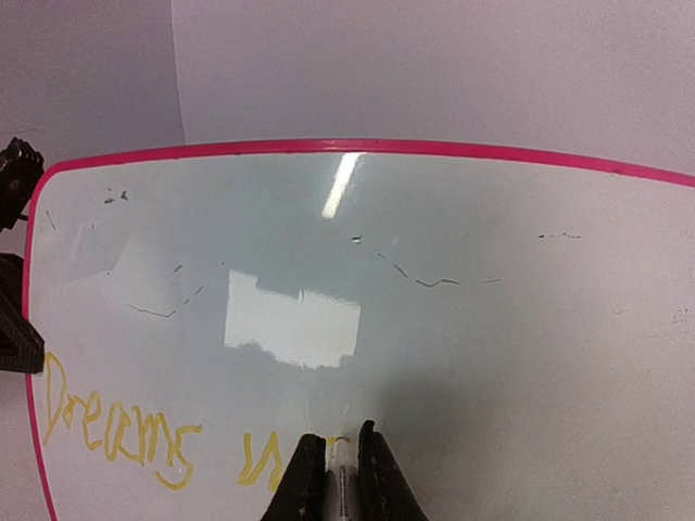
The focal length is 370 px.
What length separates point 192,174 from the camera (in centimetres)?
15.2

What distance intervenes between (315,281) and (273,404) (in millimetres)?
53

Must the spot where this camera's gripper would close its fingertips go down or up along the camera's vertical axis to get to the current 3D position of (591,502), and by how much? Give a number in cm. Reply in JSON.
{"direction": "down", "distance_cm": 6.0}

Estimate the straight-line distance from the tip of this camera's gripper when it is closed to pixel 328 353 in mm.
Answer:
51

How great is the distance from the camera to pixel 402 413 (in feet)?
0.447

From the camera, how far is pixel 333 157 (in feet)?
0.476

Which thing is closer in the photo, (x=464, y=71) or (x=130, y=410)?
(x=130, y=410)

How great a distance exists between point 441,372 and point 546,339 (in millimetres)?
45

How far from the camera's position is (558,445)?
127 millimetres

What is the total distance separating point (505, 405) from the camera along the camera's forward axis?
0.132 metres

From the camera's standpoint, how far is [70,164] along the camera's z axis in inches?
6.41

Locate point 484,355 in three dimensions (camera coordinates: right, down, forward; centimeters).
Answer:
(5.6, 3.6, 13.4)

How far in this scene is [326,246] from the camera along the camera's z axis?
0.144 metres

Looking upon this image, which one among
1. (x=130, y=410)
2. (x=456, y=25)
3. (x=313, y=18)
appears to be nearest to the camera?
(x=130, y=410)

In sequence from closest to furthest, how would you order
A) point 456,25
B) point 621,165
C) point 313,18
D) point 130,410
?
point 621,165 → point 130,410 → point 456,25 → point 313,18

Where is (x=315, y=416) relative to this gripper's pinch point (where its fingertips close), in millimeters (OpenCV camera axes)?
(-12, 10, 46)

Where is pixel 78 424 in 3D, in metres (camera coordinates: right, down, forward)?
(-0.139, 0.087, 0.153)

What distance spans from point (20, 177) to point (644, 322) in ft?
1.120

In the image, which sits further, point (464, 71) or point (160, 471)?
point (464, 71)

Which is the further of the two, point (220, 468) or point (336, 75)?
point (336, 75)

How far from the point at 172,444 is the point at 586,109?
1.812 feet

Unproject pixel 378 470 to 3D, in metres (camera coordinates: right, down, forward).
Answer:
(0.009, 0.046, 0.074)

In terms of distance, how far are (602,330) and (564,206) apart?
55 mm

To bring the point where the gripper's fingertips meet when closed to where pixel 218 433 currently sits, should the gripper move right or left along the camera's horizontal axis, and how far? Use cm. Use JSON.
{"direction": "left", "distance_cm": 5.4}

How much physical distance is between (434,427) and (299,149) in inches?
4.85

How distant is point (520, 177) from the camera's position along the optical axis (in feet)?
0.447

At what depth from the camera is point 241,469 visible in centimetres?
14.2
